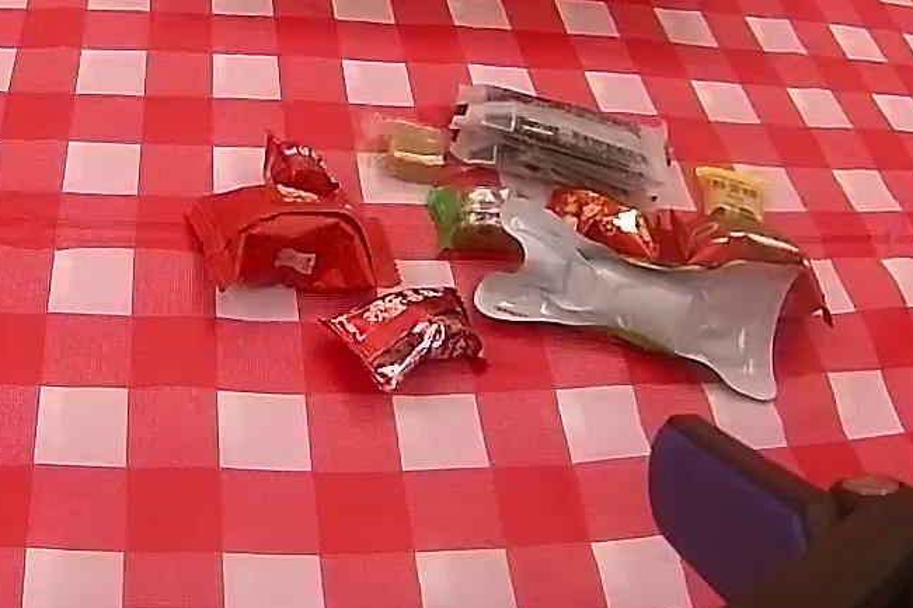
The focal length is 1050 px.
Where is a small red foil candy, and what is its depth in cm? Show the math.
Position in the image: (404, 329)
Opposite edges: (354, 354), (466, 315)
Size in pixels = sqrt((466 - 354)^2 + (354 - 315)^2) = 119 px
Real size ≈ 3.8 cm
Distance from the camera = focal length * real size / size in pixels = 1050 * 3.8 / 119 = 33.5 cm
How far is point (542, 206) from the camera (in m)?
0.389
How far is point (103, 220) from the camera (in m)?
0.362
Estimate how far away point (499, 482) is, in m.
0.305
